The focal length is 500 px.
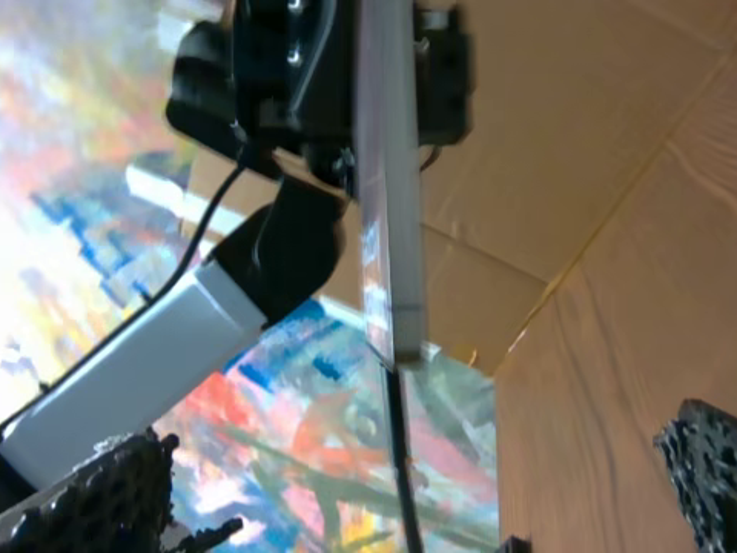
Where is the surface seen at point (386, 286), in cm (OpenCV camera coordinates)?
(0.4, 0.2, 11.3)

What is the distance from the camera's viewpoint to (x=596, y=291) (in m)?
0.63

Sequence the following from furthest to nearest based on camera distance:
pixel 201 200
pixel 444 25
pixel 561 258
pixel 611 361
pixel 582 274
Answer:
pixel 201 200 > pixel 561 258 > pixel 582 274 > pixel 611 361 > pixel 444 25

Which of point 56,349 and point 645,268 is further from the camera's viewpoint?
point 56,349

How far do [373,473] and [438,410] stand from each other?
0.785 ft

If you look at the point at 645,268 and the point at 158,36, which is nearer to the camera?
the point at 645,268

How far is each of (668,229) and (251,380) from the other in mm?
787

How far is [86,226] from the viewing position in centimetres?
89.9

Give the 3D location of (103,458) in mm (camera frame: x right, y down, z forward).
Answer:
(-43, 30, 84)

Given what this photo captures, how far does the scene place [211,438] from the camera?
3.675 feet

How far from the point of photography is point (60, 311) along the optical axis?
3.276ft

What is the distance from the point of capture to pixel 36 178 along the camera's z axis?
872mm

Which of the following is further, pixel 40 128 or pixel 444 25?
pixel 40 128

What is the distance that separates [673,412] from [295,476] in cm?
89.7

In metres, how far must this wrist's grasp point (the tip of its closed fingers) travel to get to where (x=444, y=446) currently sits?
0.96

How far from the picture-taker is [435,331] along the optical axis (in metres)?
0.86

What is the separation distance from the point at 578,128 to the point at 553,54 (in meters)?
0.10

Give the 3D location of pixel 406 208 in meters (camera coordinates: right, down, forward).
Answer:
(0.008, -0.015, 0.109)

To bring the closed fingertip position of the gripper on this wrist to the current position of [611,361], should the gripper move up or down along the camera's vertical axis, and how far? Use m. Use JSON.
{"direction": "down", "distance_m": 0.060}

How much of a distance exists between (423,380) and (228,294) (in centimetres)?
69.1

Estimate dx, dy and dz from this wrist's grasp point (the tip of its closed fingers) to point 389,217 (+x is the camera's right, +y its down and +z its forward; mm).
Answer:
(-2, -47, 14)

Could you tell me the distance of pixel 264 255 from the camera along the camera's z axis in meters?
0.28

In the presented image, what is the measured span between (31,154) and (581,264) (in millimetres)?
897

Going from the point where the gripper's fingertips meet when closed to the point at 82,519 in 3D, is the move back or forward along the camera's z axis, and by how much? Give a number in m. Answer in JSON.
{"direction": "back", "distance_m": 0.019}

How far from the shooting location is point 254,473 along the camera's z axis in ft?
3.77

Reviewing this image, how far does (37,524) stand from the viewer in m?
0.07

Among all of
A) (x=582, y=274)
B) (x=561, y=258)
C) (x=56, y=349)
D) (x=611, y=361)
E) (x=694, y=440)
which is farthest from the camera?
(x=56, y=349)
